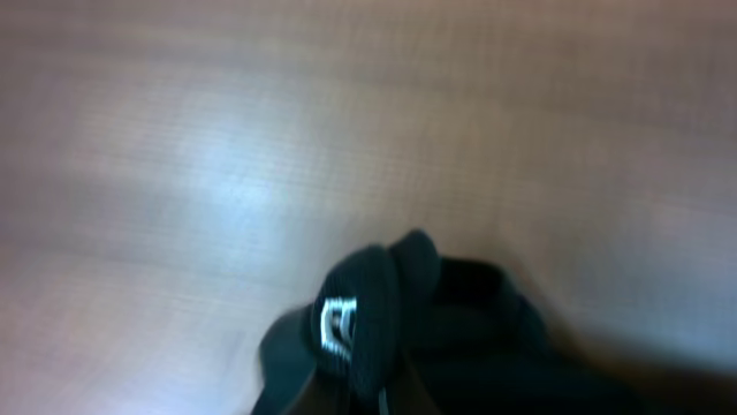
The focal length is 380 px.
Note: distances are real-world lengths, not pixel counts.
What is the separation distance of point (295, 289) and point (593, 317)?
7.30 inches

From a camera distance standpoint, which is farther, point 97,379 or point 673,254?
point 97,379

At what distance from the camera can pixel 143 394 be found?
0.24 metres

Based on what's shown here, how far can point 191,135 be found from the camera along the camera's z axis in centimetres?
25.3

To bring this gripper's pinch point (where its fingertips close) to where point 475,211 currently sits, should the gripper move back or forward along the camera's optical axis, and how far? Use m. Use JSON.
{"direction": "forward", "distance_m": 0.140}

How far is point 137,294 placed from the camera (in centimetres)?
25.0

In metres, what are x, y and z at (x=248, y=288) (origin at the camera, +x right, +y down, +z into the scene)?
(-0.079, 0.052, 0.244)

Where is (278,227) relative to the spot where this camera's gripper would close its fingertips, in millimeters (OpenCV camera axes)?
(-59, -21, 149)

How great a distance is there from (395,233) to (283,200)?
0.249 feet

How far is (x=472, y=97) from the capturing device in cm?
23.9

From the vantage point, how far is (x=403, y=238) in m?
0.24

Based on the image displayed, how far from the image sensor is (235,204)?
24.8 centimetres

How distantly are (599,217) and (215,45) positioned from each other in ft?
0.90

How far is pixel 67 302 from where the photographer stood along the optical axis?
253 millimetres

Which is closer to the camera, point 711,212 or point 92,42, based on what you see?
point 711,212

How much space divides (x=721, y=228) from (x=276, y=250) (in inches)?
10.76

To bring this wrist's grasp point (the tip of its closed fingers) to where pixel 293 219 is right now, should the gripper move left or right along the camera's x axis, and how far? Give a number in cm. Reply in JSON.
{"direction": "left", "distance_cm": 4.9}

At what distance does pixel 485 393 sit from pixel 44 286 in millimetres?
306

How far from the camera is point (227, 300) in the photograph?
0.24 meters

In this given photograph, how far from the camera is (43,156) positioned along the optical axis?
261 millimetres

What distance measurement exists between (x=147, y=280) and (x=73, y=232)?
6.5cm

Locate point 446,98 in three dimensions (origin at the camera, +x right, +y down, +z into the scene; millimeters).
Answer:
(49, -71, 240)

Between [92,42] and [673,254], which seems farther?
[92,42]

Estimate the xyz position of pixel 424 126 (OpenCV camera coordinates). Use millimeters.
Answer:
(35, -53, 240)

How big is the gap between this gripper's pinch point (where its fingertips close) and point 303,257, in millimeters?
153
